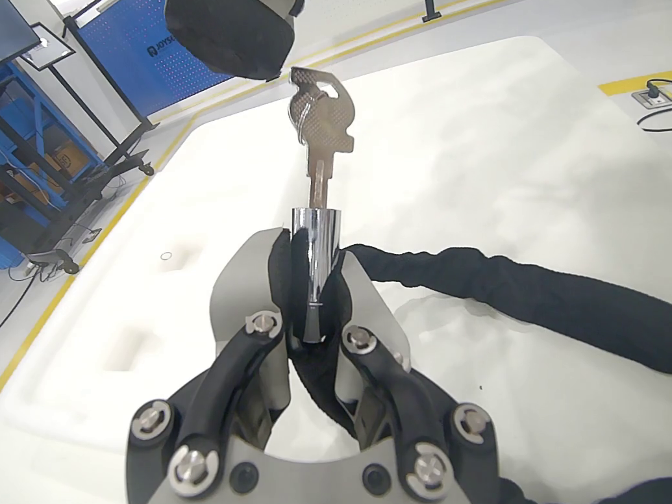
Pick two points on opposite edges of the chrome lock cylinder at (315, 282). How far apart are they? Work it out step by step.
Physical size ~ 4.7 cm
Edges: (315, 208), (315, 341)
Apparent size = 341 - 208 = 133 px
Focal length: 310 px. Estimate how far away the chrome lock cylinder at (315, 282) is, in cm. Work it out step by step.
Distance = focal length * physical size / apparent size = 310 * 4.7 / 133 = 11.0 cm
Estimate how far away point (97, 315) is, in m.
0.264
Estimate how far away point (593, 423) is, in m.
0.136
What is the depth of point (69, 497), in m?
0.194
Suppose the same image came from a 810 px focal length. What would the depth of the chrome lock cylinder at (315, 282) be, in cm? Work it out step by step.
Distance = focal length * physical size / apparent size = 810 * 4.7 / 133 = 28.6 cm
